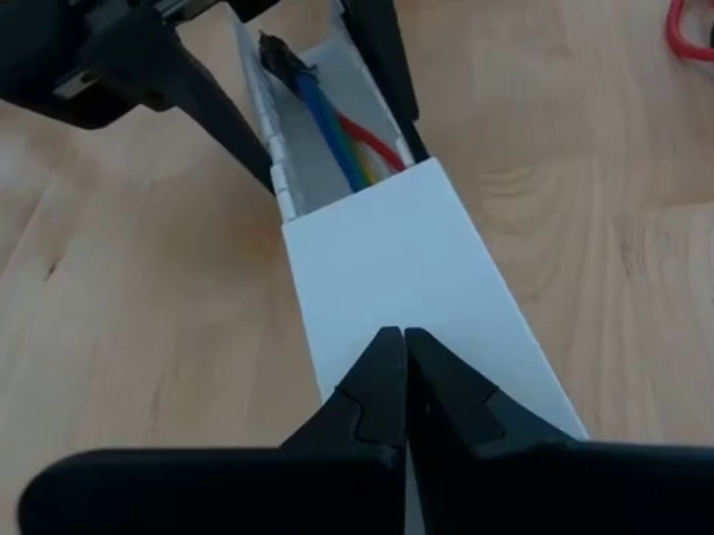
[request] I'm checking: the flat white cover at 417,283 further than 60 mm from the camera?
[reply] yep
[request] Determine whether the surface at 674,92 or the surface at 615,388 is closer to the camera. Answer in a sentence.
[reply] The surface at 615,388 is closer to the camera.
[request] distance camera the surface at 549,437
Tell me briefly.
[reply] Maybe 61 mm.
[request] What's the z-distance of the surface at 246,235 from the camera? Answer in a sentence.
[reply] It's roughly 203 mm from the lens.
[request] From the camera, how far is the surface at 271,266? Tell me briefly.
[reply] 192 mm from the camera.
